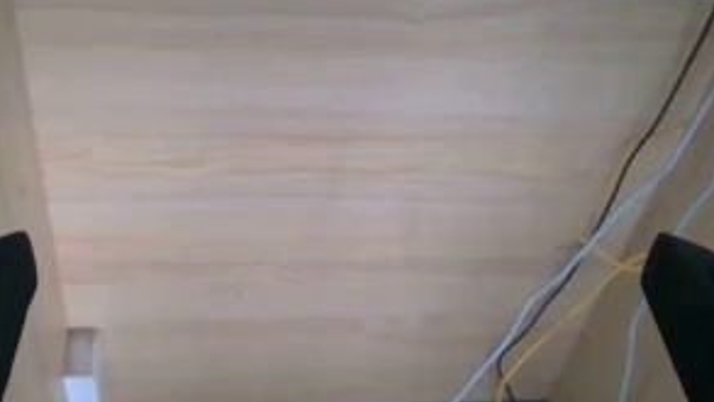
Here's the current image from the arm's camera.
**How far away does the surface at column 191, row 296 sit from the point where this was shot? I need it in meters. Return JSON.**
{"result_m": 1.045}

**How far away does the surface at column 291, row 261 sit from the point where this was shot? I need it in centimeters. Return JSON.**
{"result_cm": 104.5}

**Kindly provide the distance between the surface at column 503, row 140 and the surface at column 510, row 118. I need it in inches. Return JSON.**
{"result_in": 1.2}

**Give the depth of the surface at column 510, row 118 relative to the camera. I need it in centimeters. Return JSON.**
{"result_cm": 96.2}

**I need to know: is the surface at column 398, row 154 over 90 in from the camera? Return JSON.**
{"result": false}

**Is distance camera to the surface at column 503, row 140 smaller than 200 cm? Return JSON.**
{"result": true}

